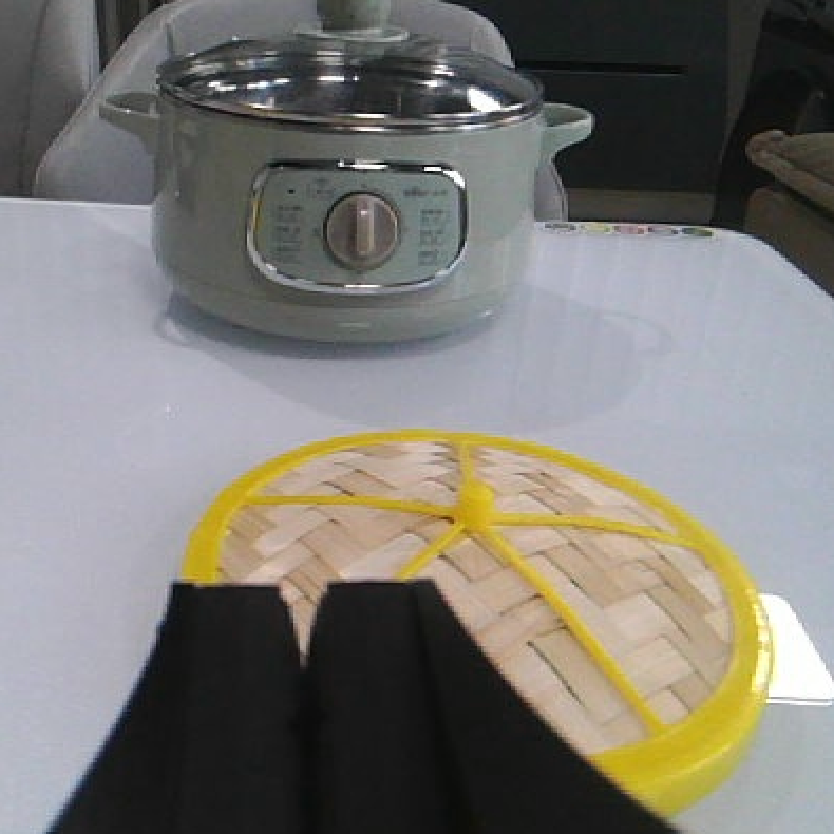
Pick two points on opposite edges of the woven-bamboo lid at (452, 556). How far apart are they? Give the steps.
True size ≈ 21.2 cm
Edge pixels: (260, 469), (763, 698)
Size in pixels = √((763 - 260)² + (698 - 469)²) = 553 px
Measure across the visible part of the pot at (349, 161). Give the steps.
True size ≈ 25.7 cm
Edge pixels: (160, 66), (515, 284)
Size in pixels = √((515 - 160)² + (284 - 66)²) = 417 px
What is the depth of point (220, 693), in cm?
9.2
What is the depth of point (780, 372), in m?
0.62
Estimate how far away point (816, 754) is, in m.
0.35
